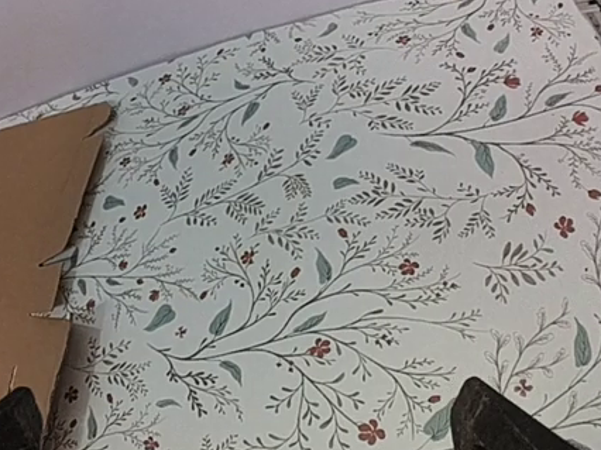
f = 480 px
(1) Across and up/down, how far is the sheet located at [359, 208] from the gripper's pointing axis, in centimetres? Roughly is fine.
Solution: 10 cm to the right / 11 cm down.
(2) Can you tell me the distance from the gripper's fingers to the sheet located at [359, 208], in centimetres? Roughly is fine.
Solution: 32 cm.
